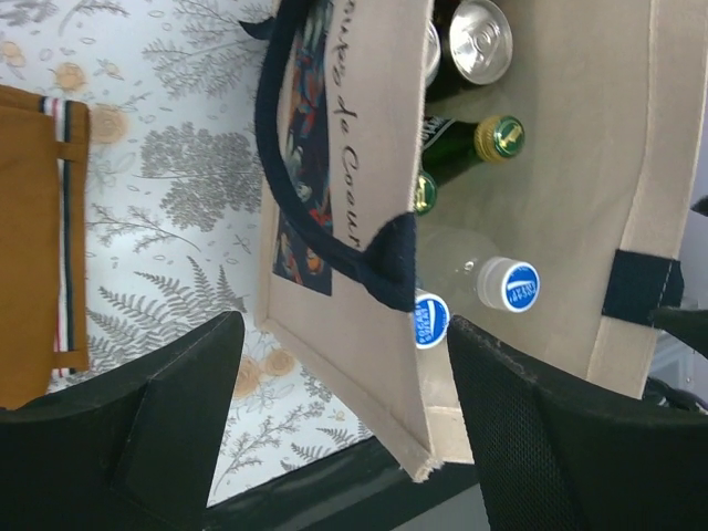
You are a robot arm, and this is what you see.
<question>Along the viewing direction, how far away is point (x=433, y=147) in inches?</question>
<answer>roughly 11.8 inches</answer>
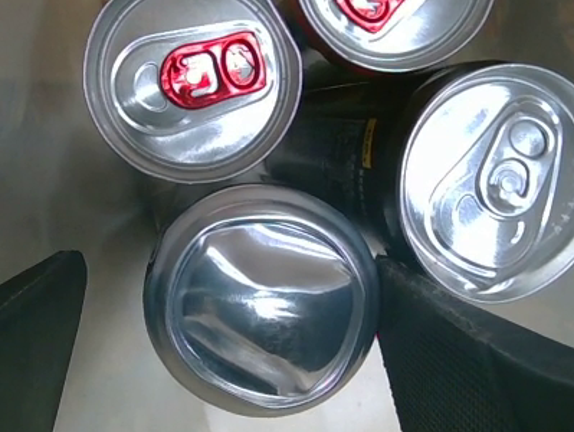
<question>Along the viewing direction, how far away is point (x=238, y=285) in inches?</question>
<answer>roughly 4.9 inches</answer>
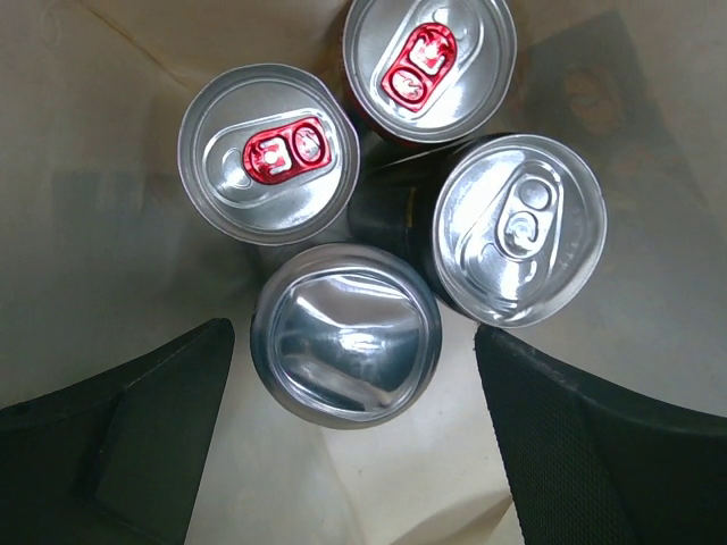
<question>Along the viewing direction, how far away is point (x=593, y=343) in inches?</question>
<answer>roughly 8.0 inches</answer>
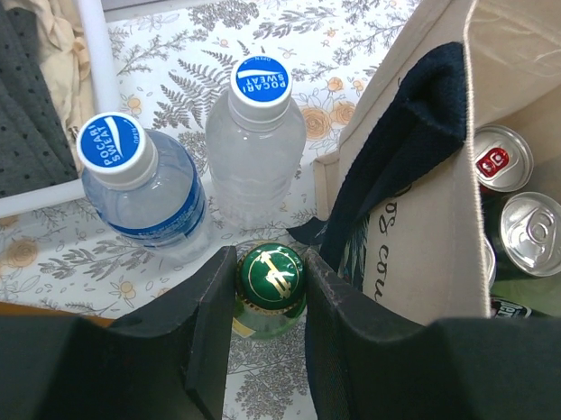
<question>Along the viewing direction, how far away is point (x=477, y=286) in inches?</question>
<answer>roughly 4.2 inches</answer>
